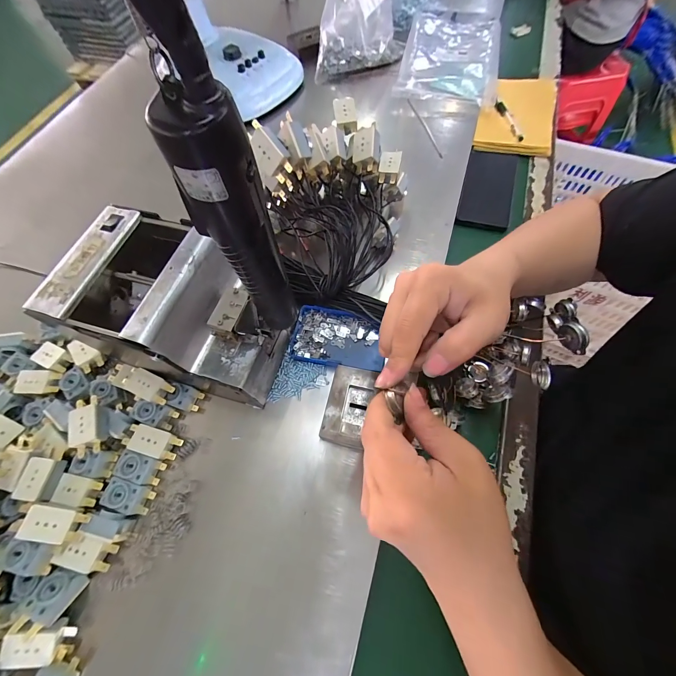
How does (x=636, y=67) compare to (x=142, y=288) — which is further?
(x=636, y=67)

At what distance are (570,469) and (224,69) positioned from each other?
80.7cm

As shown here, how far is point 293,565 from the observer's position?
0.919 feet

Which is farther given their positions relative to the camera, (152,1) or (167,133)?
(167,133)

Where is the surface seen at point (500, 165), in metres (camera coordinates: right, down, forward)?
(0.300, -0.319, 0.558)

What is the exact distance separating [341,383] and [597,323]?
78.9 centimetres

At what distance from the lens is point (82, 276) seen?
0.838 ft

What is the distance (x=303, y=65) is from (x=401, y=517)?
31.83 inches

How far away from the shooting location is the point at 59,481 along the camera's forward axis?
1.017ft

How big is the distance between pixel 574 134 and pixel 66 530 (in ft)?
6.171

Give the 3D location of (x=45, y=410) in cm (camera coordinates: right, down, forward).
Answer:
(-32.6, 8.1, 33.7)

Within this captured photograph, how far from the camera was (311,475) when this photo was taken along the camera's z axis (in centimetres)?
30.8

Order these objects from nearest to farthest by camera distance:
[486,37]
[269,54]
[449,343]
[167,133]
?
[167,133] < [449,343] < [269,54] < [486,37]

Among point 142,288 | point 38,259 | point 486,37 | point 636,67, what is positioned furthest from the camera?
point 636,67

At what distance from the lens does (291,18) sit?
2.712ft

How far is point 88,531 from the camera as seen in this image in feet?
0.930

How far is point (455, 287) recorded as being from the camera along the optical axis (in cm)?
20.1

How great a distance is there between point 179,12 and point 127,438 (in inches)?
14.03

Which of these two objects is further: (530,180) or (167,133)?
(530,180)

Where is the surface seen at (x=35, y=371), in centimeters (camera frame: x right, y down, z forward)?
(-35.6, 3.9, 35.5)

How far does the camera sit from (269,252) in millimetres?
200

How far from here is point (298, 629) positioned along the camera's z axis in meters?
0.261

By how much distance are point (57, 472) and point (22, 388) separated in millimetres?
115
